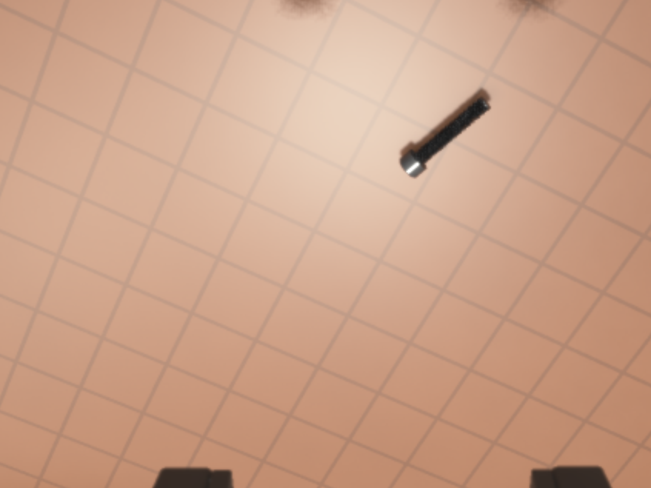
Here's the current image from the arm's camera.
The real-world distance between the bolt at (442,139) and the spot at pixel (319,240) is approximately 4.2 centimeters.
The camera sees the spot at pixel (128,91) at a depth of 21.3 centimeters.
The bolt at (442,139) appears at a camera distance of 20.8 centimeters.
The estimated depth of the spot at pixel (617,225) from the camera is 22.0 centimeters.
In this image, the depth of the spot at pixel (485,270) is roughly 22.8 centimeters.
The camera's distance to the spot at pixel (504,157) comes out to 21.4 centimeters.
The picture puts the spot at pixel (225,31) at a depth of 20.5 centimeters.
